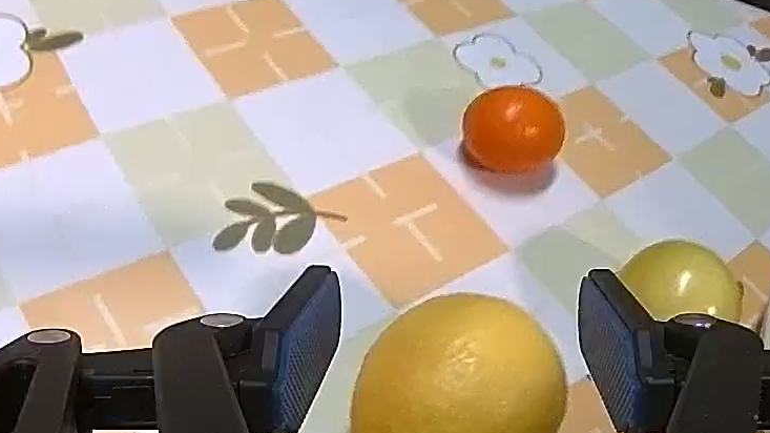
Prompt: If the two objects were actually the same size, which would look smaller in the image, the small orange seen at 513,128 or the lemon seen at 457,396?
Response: the small orange

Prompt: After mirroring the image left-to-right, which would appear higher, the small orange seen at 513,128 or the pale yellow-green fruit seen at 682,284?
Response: the small orange

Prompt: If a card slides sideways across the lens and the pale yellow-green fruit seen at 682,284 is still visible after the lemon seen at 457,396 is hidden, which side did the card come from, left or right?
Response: left

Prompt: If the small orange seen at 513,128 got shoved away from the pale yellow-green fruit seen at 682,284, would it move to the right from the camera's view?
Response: no

